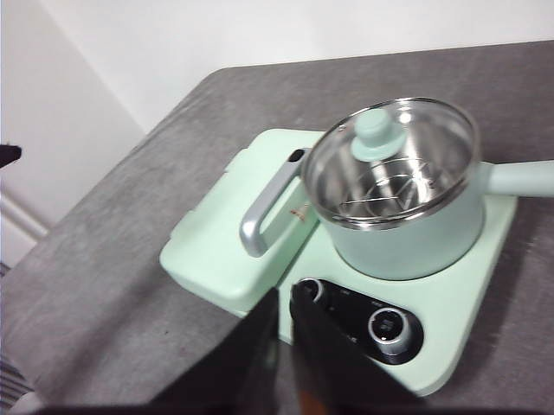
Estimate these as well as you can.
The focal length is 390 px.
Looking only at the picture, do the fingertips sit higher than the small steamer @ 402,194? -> no
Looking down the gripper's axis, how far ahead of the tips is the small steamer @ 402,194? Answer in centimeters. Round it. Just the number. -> 26
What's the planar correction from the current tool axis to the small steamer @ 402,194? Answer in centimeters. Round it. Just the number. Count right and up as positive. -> 12, -6
